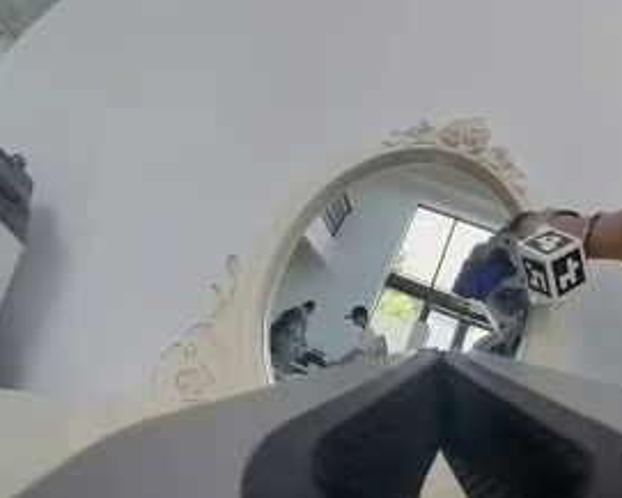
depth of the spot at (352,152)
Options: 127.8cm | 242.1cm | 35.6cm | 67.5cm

67.5cm

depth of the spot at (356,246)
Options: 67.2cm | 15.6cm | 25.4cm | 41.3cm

67.2cm

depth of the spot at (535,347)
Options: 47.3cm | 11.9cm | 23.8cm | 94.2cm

47.3cm

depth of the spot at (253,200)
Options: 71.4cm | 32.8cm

71.4cm

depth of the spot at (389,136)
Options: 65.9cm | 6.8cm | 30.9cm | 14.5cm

65.9cm

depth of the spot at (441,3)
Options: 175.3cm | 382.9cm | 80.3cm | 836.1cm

80.3cm

